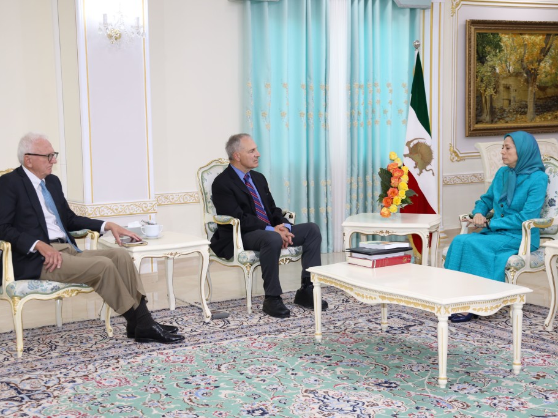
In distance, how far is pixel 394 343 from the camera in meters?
4.22

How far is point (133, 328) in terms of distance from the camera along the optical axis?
438 centimetres

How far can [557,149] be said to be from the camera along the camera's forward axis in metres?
7.51

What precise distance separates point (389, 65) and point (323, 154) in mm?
1318

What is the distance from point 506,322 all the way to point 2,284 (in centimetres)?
337

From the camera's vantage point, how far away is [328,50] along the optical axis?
7.27 meters

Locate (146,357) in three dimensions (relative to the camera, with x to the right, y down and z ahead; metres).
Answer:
(-0.80, 0.89, 4.02)

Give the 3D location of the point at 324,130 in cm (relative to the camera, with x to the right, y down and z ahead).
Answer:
(51, -87, 737)

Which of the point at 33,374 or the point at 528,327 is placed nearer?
the point at 33,374

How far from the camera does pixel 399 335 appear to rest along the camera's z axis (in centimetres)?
439

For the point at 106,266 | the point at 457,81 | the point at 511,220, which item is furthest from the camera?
the point at 457,81

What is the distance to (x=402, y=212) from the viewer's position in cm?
714

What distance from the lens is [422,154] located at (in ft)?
23.0

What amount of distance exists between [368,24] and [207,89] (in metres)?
2.01

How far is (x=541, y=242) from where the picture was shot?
20.1 feet

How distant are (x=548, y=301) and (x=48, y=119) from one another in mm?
4588

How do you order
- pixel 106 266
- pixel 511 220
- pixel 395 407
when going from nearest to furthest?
pixel 395 407 < pixel 106 266 < pixel 511 220

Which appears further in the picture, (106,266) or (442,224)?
(442,224)

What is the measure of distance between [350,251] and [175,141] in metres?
3.04

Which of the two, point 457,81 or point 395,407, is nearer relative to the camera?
point 395,407

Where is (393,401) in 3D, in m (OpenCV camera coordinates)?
(0.56, 0.94, 3.28)

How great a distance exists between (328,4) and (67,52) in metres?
2.89

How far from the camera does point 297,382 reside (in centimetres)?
358
